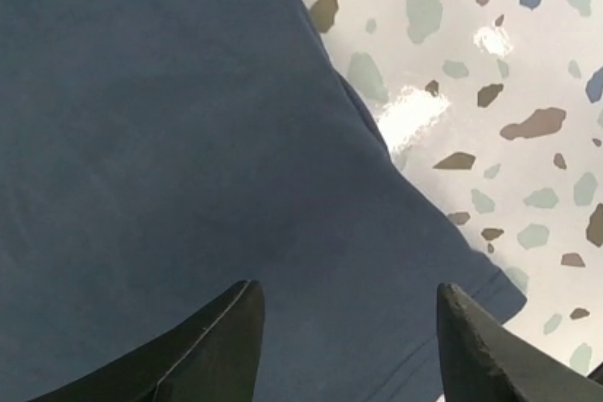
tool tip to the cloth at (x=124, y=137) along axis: 7 centimeters
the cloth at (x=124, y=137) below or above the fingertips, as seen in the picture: above
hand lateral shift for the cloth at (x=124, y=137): left by 8 centimeters
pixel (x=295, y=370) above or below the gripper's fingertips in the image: below
